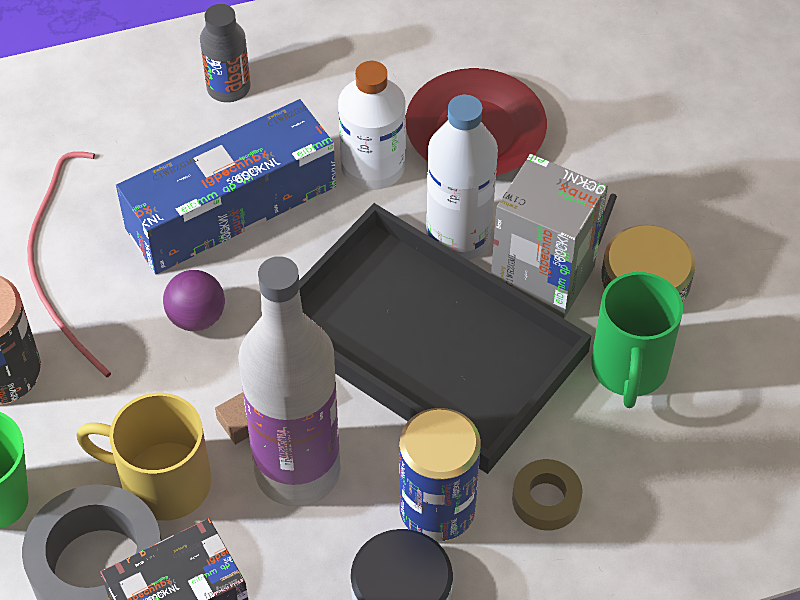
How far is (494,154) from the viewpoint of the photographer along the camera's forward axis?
5.131 feet

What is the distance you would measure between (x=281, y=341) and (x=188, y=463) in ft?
0.580

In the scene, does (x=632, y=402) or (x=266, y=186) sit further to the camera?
(x=266, y=186)

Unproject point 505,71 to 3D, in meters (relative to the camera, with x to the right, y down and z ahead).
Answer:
(0.109, -0.236, 1.798)

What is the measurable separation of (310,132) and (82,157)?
0.241 metres

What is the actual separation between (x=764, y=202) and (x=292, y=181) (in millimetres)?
461

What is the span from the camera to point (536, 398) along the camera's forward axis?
154.6 centimetres

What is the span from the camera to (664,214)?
5.561 feet

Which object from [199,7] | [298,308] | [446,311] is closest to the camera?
[298,308]

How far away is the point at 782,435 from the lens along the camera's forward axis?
155.8 cm

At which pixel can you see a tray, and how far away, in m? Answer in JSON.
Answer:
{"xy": [437, 331], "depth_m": 1.615}

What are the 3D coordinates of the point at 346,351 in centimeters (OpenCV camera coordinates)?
(-4.9, 4.7, 160.3)

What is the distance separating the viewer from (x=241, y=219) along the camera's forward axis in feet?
5.460

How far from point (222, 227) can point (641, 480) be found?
46.1 centimetres

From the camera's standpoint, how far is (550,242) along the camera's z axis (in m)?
1.542

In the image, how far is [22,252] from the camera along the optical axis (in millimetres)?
1668

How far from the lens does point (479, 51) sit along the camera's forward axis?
1.813 m

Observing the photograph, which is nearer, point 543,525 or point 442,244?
point 543,525
